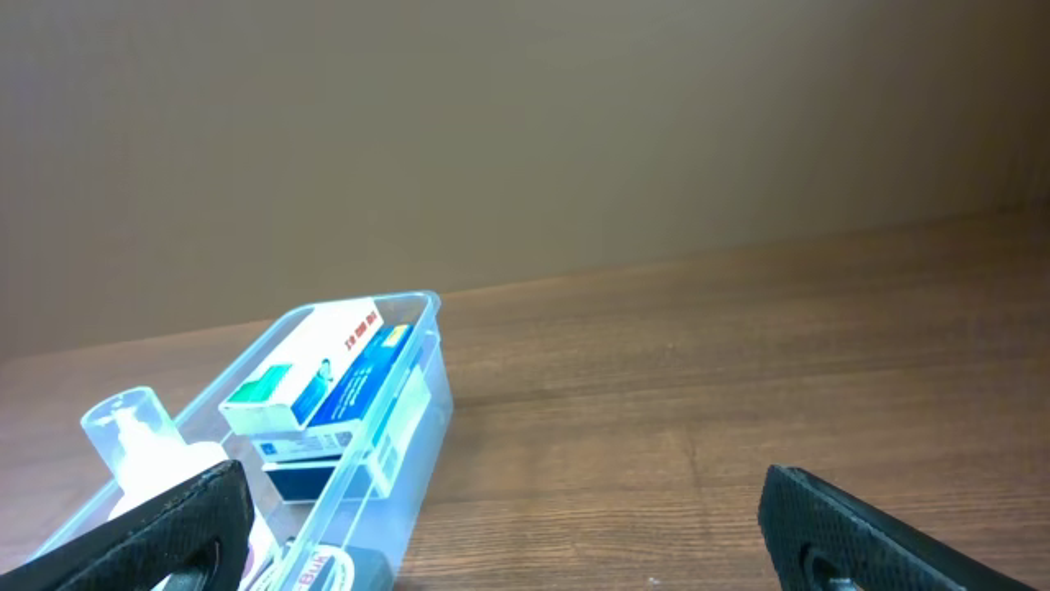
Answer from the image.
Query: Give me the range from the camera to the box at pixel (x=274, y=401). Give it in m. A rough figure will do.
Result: About 0.30 metres
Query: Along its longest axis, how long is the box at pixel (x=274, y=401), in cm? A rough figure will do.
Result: About 13 centimetres
